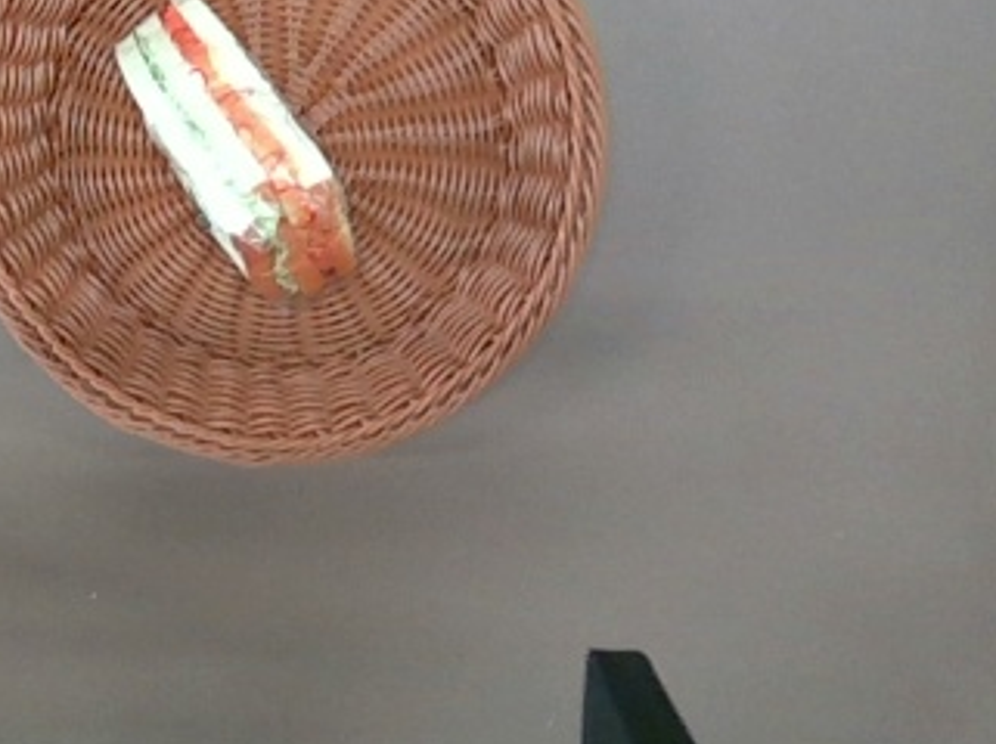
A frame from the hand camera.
To aim the TCP right at the sandwich, is that up or down in the image?
A. down B. up
Answer: B
Tell me if the wicker basket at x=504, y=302 is further right than the fingers.
A. Yes B. No
Answer: A
Lateral offset, tool tip to the sandwich?
A. left 2.2 cm B. right 2.2 cm
Answer: A
How far forward of the tool tip is the wicker basket, along the tool axis?
A. 39.2 cm B. 23.5 cm
Answer: A
